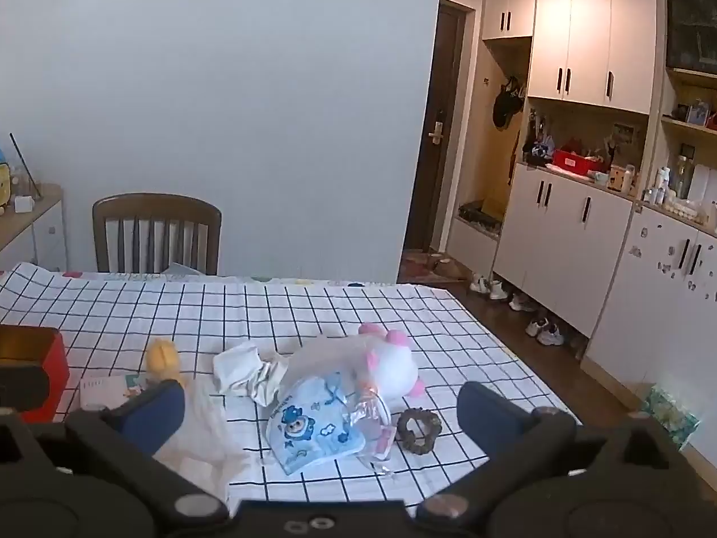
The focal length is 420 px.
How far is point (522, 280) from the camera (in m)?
2.57
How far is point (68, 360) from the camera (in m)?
0.50
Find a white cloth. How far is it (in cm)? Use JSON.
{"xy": [240, 370], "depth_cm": 49.9}
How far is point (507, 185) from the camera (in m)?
2.94
